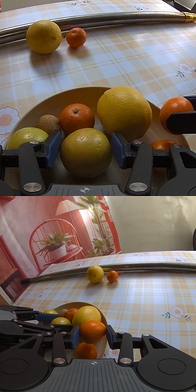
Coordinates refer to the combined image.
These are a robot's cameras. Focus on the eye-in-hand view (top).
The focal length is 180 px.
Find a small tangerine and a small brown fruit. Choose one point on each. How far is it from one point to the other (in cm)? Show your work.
Small tangerine: at (76, 37), depth: about 29.2 cm
Small brown fruit: at (47, 124), depth: about 17.9 cm
Difference across the image: about 12.6 cm
Depth difference = 29.2 - 17.9 = 11.3 cm
Total distance = sqrt(difference across the image^2 + depth difference^2) = sqrt(12.6^2 + 11.3^2) = 16.9 cm
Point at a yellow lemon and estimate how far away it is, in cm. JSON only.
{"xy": [43, 36], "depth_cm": 25.7}
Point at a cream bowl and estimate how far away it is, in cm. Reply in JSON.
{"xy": [51, 99], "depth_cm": 20.0}
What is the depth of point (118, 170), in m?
0.174
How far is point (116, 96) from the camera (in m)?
0.179
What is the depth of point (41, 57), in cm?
28.7
